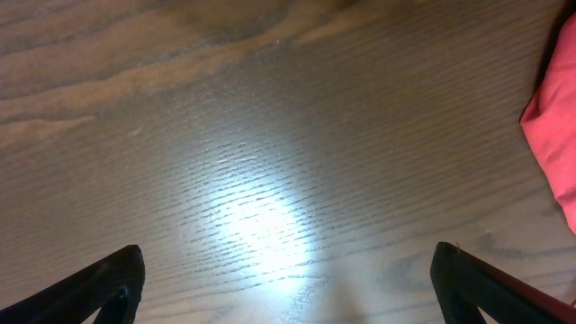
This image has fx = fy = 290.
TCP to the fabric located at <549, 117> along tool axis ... 0.117 m
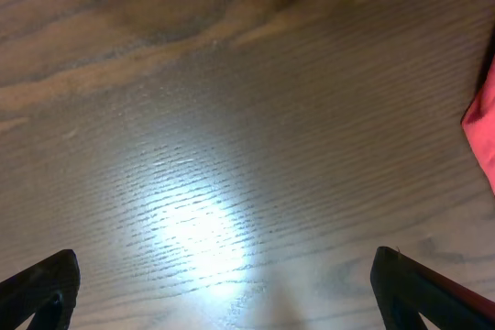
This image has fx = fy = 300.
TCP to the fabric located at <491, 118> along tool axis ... 0.117 m
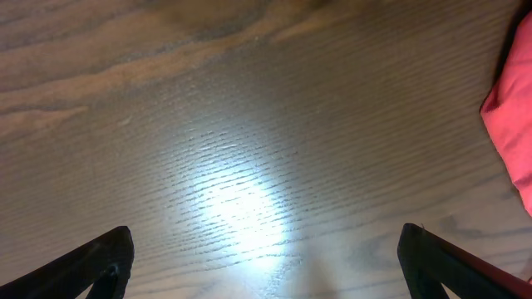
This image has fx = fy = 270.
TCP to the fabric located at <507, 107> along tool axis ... 0.118 m
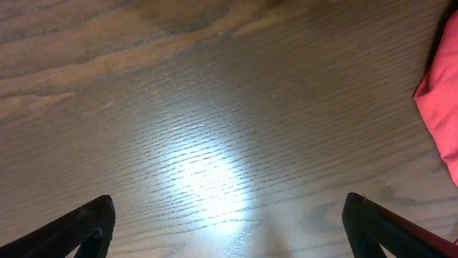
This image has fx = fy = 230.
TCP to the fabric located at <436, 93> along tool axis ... 0.118 m
